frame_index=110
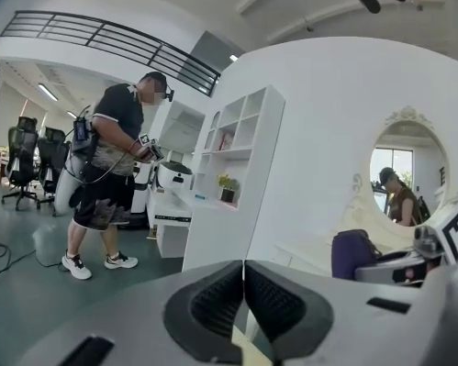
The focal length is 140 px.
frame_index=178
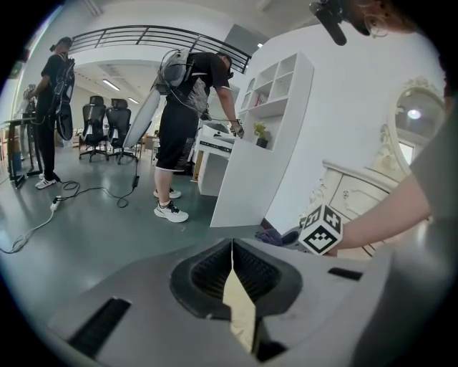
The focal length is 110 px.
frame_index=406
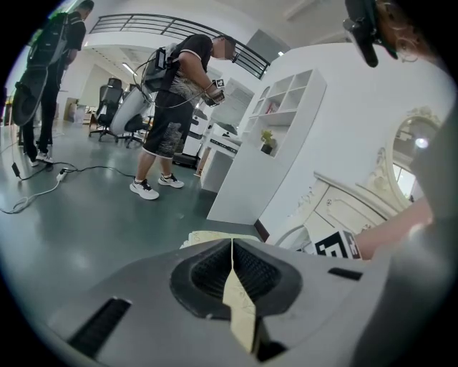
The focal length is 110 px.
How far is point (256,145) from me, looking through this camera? 151.4cm
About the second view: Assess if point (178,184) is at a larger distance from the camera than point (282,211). yes
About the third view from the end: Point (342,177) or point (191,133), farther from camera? point (191,133)
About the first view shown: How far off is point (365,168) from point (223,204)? 105.6cm
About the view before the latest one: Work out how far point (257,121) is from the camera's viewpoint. 138.7cm
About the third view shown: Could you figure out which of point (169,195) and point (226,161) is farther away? point (226,161)
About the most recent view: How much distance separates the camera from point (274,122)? 131.3cm
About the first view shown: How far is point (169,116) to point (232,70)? 203.9cm
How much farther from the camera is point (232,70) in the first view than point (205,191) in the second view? 113.9cm
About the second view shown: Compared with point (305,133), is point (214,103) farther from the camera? yes
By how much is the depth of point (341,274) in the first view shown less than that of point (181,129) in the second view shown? 49.7cm
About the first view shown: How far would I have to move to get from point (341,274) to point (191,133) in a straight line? 496.8cm
